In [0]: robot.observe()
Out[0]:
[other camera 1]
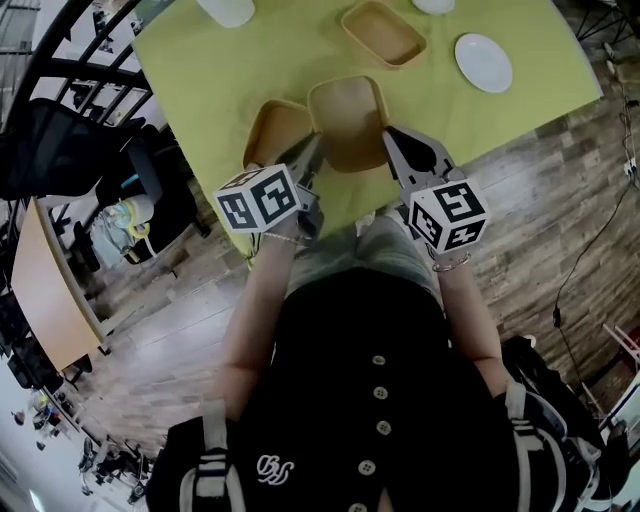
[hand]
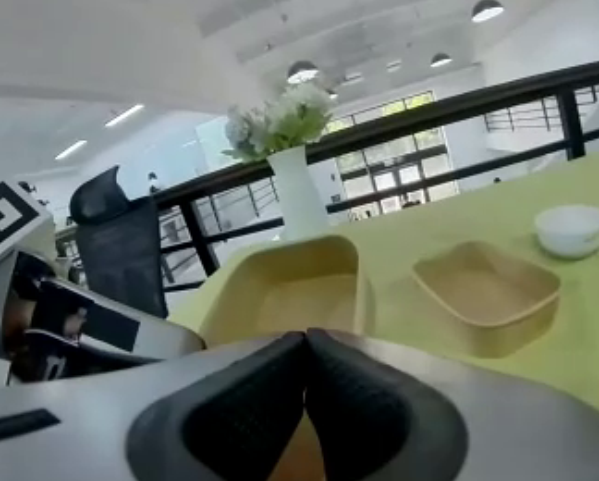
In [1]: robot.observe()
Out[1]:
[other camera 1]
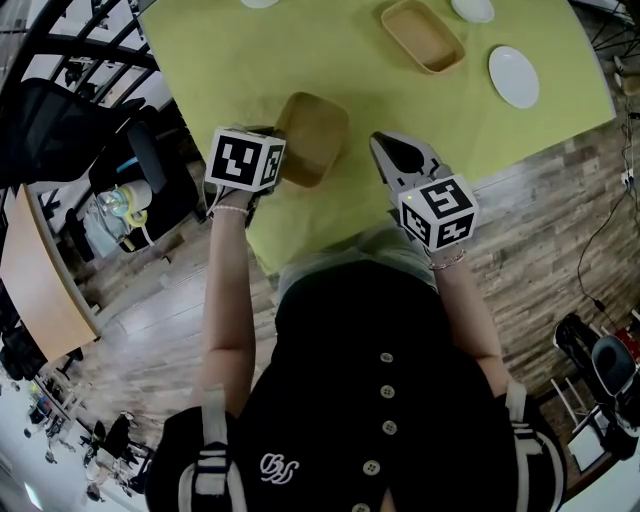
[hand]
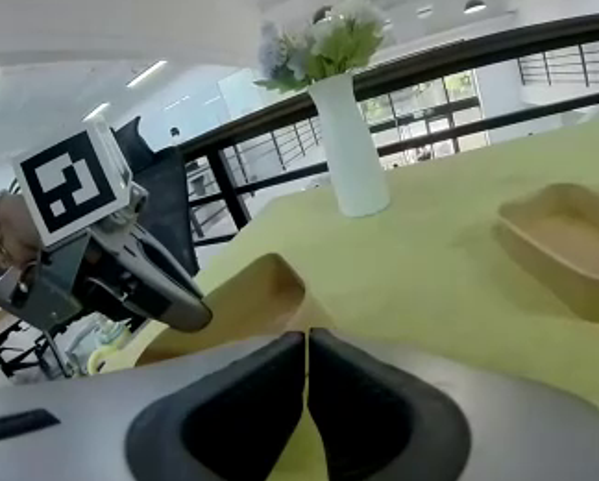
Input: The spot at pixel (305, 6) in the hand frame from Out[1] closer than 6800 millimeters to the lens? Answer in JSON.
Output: {"value": true}
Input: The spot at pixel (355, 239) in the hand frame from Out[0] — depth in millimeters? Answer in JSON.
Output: {"value_mm": 632}
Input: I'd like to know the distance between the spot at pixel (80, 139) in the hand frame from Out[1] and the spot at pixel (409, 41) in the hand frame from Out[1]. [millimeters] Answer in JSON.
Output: {"value_mm": 6780}
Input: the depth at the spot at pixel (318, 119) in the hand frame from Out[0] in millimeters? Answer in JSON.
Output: {"value_mm": 458}
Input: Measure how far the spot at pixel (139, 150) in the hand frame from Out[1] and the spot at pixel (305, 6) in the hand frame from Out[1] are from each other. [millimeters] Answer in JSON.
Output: {"value_mm": 4912}
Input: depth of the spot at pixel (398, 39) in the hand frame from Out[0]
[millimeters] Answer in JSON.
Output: {"value_mm": 4309}
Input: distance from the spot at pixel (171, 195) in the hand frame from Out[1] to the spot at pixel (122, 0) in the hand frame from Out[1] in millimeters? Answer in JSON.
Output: {"value_mm": 2851}
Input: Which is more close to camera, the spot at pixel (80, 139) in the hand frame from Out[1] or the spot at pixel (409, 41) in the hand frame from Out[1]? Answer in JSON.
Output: {"value": "spot at pixel (80, 139) in the hand frame from Out[1]"}
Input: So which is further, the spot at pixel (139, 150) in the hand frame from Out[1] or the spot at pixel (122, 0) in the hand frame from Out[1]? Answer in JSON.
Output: {"value": "spot at pixel (122, 0) in the hand frame from Out[1]"}
